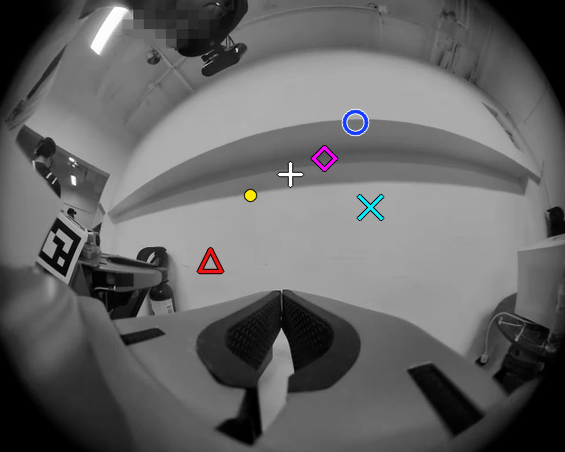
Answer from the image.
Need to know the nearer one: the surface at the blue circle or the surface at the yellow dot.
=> the surface at the blue circle
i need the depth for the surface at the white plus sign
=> about 0.531 metres
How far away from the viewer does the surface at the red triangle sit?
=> about 0.534 metres
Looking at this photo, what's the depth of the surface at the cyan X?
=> about 0.416 metres
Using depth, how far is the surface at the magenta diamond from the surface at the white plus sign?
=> about 0.161 metres
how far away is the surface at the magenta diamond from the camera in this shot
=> about 0.506 metres
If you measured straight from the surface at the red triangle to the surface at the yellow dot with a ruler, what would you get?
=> about 0.336 metres
